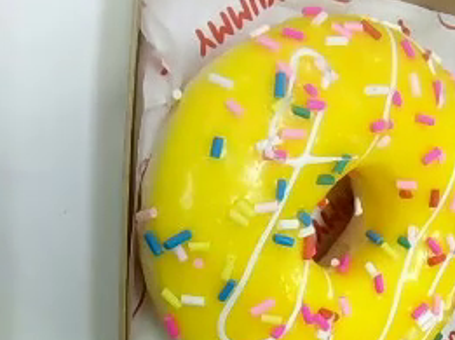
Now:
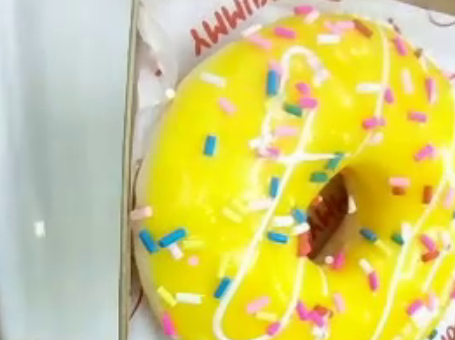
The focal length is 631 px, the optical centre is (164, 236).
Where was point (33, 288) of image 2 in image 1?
out of view
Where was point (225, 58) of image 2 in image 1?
moved
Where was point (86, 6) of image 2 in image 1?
out of view
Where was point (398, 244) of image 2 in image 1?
moved
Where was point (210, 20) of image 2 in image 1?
moved
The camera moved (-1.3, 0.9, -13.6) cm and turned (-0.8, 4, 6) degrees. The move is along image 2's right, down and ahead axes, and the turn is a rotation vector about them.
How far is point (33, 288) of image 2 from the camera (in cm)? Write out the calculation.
Match in image 1: out of view, so can't triangulate
Estimated depth ≈ 24.7 cm
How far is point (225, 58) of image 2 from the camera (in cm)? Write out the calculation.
Match in image 1: it moved, so can't triangulate
Estimated depth ≈ 12.1 cm
